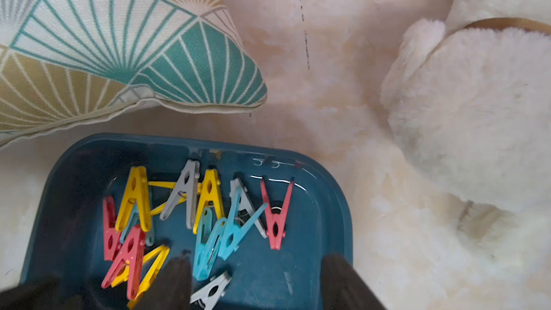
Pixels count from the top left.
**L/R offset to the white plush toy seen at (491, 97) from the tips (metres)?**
0.139 metres to the right.

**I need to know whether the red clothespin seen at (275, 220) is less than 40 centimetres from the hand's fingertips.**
Yep

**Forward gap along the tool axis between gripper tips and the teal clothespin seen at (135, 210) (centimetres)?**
13.8 centimetres along the approach axis.

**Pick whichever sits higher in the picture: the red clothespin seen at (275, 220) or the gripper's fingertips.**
In the picture, the red clothespin seen at (275, 220) appears higher than the gripper's fingertips.

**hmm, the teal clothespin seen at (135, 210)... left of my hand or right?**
left

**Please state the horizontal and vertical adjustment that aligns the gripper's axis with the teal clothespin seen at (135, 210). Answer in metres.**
You'd move 0.116 metres to the left and 0.101 metres down.

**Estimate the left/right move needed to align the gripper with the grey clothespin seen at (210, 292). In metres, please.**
Maybe 0.038 metres to the left.

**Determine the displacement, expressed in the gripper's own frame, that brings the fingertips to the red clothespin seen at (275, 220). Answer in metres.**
Measured from the fingertips in the gripper's own frame, the red clothespin seen at (275, 220) lies 0.019 metres to the right, 0.094 metres down and 0.120 metres forward.

